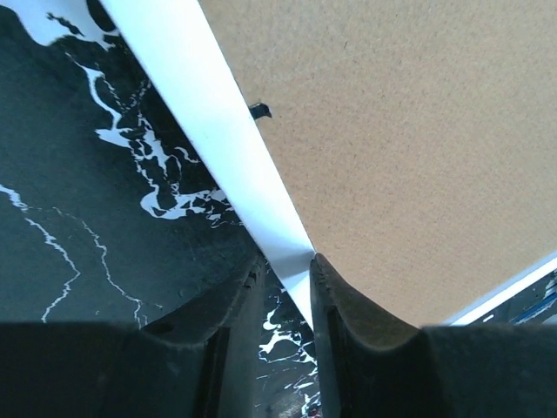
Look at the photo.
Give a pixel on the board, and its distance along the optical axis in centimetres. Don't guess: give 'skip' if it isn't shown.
x=452, y=130, 14.4 centimetres
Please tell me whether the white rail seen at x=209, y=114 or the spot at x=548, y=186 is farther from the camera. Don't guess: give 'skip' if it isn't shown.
Comparing how far the white rail seen at x=209, y=114 and the spot at x=548, y=186 are from the camera, the farther is the spot at x=548, y=186.
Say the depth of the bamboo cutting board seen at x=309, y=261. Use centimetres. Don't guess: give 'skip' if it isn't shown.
skip
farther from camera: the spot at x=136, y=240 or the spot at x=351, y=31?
Between the spot at x=351, y=31 and the spot at x=136, y=240, the one that lies farther from the camera is the spot at x=136, y=240.
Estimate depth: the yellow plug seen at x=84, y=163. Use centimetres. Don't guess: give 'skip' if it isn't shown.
skip
